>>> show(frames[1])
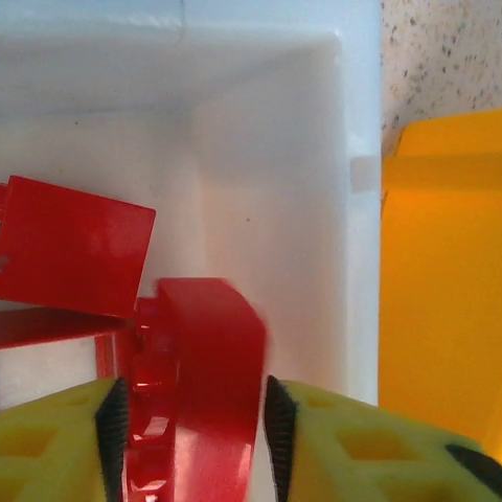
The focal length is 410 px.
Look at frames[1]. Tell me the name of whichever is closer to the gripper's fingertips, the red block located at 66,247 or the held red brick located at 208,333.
The held red brick.
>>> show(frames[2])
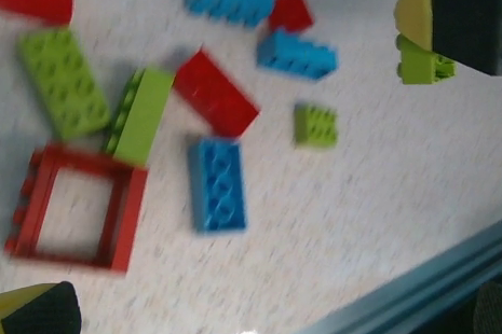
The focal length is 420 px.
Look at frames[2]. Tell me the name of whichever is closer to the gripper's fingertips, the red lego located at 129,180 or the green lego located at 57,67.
The red lego.
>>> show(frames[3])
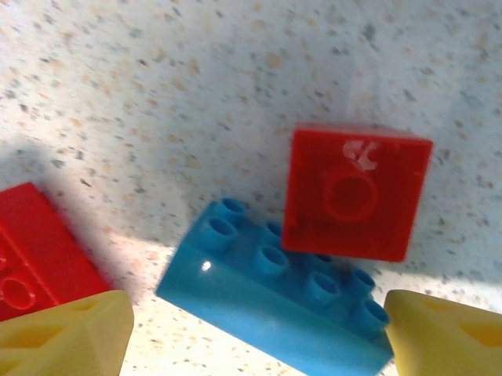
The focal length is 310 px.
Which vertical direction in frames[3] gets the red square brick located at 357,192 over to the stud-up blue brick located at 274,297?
Down.
